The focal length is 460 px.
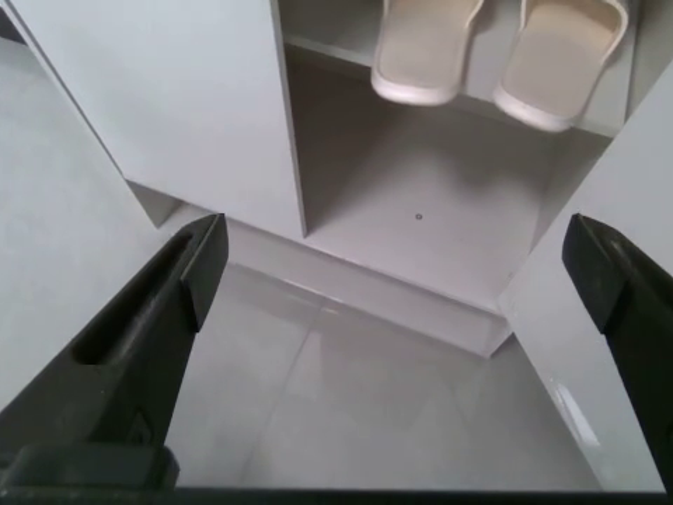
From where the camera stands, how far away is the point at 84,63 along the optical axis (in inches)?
17.93

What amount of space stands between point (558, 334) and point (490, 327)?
0.221 meters

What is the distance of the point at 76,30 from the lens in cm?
41.9

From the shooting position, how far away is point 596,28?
375 millimetres

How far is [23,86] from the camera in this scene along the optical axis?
3.045 ft

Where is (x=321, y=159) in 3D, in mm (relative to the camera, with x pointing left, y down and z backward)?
(19, -128, -627)

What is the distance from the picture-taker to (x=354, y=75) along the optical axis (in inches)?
26.96

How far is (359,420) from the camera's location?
62.1cm

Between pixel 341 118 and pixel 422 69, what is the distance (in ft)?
0.985

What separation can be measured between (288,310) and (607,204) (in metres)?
0.483

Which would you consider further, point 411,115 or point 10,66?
point 10,66

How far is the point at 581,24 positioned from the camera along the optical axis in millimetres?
380

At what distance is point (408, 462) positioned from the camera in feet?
1.947

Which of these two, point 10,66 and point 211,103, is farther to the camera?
point 10,66

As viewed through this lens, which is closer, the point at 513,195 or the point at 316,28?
the point at 316,28

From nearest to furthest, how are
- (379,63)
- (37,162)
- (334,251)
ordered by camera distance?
(379,63) → (334,251) → (37,162)

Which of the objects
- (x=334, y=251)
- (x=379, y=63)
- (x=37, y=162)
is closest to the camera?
(x=379, y=63)

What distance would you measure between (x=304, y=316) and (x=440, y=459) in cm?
27.5

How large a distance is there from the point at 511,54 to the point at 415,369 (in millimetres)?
435

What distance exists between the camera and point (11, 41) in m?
0.991

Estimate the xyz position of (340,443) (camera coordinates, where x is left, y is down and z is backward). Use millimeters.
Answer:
(-5, 256, -609)

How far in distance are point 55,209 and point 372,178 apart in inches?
21.70

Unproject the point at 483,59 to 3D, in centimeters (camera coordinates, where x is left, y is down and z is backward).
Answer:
(-12.7, -16.7, -38.4)
